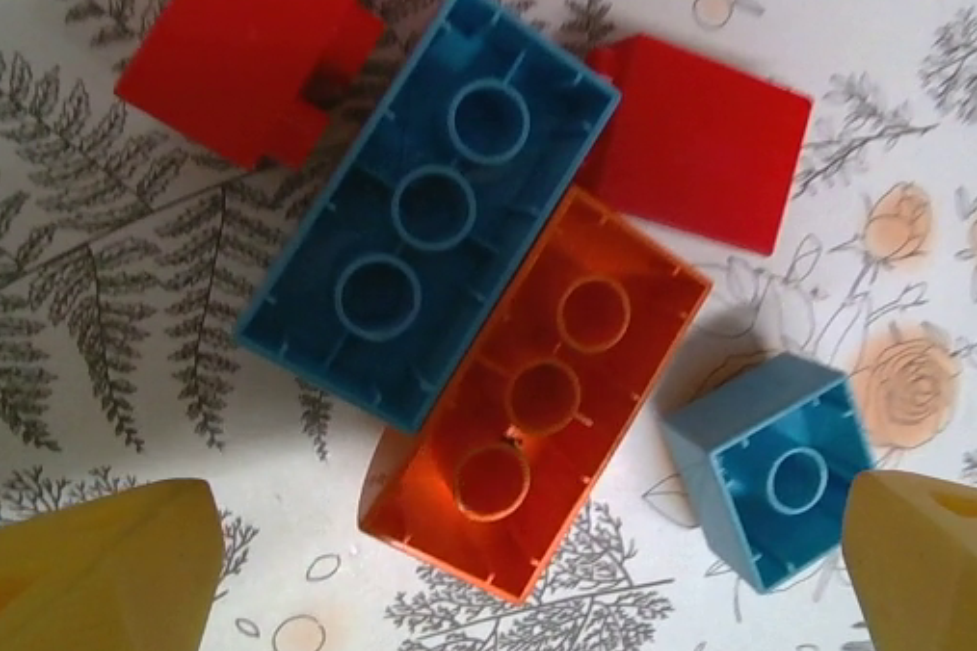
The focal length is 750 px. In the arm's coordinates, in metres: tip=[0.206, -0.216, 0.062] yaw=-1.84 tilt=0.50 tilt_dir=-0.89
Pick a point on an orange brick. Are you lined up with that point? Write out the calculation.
Orange brick: at (540, 397)
Going straight down, the gripper lands at: (476, 435)
Offset right in the picture ≈ 0.012 m
Offset up in the picture ≈ 0.005 m
Picture right, in the arm's axes = (cos(yaw), sin(yaw)) = (cos(-1.84), sin(-1.84)) = (-0.266, -0.964)
Picture up, in the arm's axes = (-sin(yaw), cos(yaw)) = (0.964, -0.266)
Move = offset right · picture right + offset up · picture up = 0.012 · (-0.266, -0.964) + 0.005 · (0.964, -0.266) = (0.002, -0.013) m
Goal = tip + move = (0.206, -0.216) + (0.002, -0.013) = (0.208, -0.229) m
Distance to move = √(0.002² + (-0.013)²) = 0.013 m
Lined up (within 0.02 m)? 0.013 < 0.02, so yes
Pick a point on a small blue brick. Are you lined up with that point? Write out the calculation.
Small blue brick: at (769, 474)
Going straight down, the gripper lands at: (476, 435)
Offset right in the picture ≈ 0.055 m
Offset up in the picture ≈ -0.012 m
Picture right, in the arm's axes = (cos(yaw), sin(yaw)) = (cos(-1.84), sin(-1.84)) = (-0.266, -0.964)
Picture up, in the arm's axes = (-sin(yaw), cos(yaw)) = (0.964, -0.266)
Move = offset right · picture right + offset up · picture up = 0.055 · (-0.266, -0.964) + (-0.012) · (0.964, -0.266) = (-0.026, -0.050) m
Goal = tip + move = (0.206, -0.216) + (-0.026, -0.050) = (0.180, -0.266) m
Distance to move = √((-0.026)² + (-0.050)²) = 0.056 m
Lined up (within 0.02 m)? 0.056 ≥ 0.02, so no
